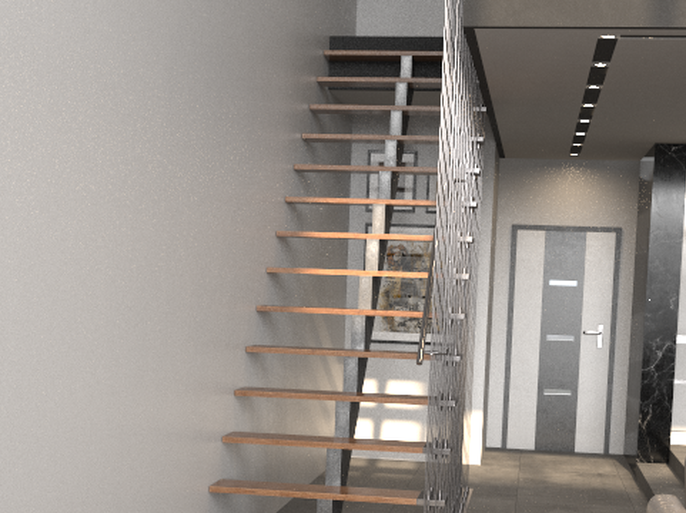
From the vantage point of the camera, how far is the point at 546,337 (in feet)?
37.4

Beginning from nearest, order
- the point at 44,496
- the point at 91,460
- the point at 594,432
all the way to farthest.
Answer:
the point at 44,496 < the point at 91,460 < the point at 594,432

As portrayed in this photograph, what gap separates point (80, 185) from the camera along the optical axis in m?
4.35

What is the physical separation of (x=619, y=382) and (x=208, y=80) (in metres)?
6.47

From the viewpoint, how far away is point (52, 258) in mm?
4098

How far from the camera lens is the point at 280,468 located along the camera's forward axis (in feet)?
26.0

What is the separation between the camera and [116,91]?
15.4 ft

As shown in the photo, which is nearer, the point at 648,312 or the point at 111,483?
the point at 111,483

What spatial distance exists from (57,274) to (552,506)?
5143mm

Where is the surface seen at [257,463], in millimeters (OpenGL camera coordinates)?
(-503, -1218, -7240)

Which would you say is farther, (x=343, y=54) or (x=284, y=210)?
(x=343, y=54)

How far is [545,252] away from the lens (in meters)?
11.4

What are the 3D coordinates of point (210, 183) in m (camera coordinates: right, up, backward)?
(-0.64, 0.34, -6.06)

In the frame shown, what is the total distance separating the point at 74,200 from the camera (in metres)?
4.30

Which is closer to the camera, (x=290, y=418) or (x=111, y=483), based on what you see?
(x=111, y=483)

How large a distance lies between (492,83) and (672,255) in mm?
3240

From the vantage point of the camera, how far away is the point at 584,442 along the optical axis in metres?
11.3

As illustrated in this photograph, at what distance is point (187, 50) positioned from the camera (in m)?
5.63

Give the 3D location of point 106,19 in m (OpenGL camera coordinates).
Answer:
(-0.85, 0.84, -4.59)

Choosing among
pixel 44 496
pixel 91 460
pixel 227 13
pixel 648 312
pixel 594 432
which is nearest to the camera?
pixel 44 496

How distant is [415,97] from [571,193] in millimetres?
2481

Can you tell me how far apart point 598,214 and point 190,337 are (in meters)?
6.41

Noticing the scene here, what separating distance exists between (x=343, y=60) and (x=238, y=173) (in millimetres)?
2846
